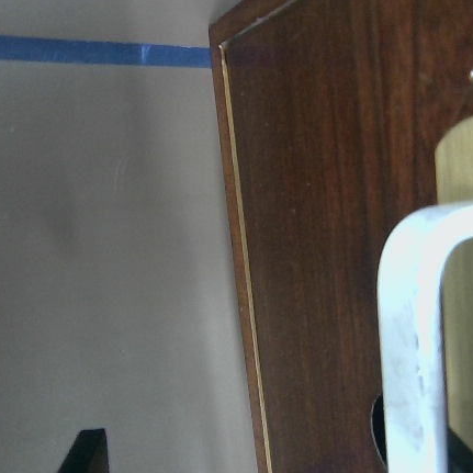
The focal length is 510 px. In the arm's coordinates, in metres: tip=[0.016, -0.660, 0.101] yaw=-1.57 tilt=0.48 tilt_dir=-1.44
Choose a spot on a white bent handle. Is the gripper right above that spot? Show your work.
White bent handle: pixel (415, 351)
Where the gripper would land: (148, 362)
Gap right in the picture ≈ 0.014 m
Gap up in the picture ≈ 0.036 m
Picture right, in the arm's axes = (cos(yaw), sin(yaw)) = (cos(-1.57), sin(-1.57)) = (0.001, -1.000)
Picture up, in the arm's axes = (-sin(yaw), cos(yaw)) = (1.000, 0.001)
Move = gap right * picture right + gap up * picture up = 0.014 * (0.001, -1.000) + 0.036 * (1.000, 0.001) = (0.036, -0.014) m
Target = tip + move = (0.016, -0.660) + (0.036, -0.014) = (0.052, -0.674) m
Distance to move = sqrt(0.036^2 + (-0.014)^2) = 0.039 m
Lined up (within 0.02 m)? 0.039 >= 0.02, so no
